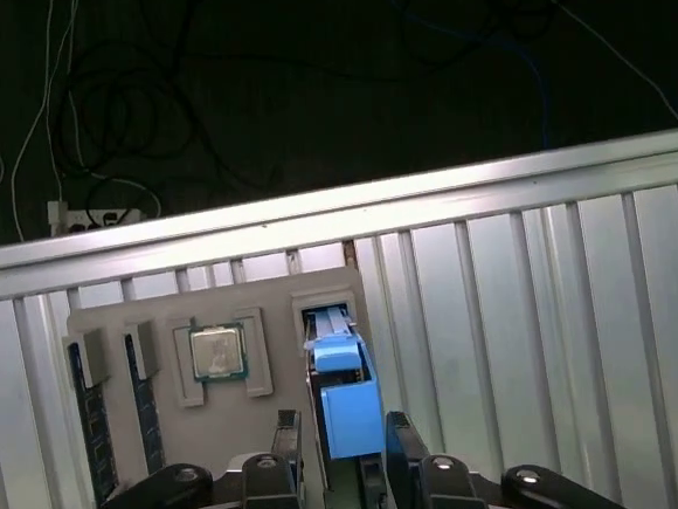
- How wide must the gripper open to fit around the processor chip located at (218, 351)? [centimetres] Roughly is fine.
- Around 4 centimetres across.
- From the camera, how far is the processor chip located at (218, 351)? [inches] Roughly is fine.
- Maybe 12 inches.
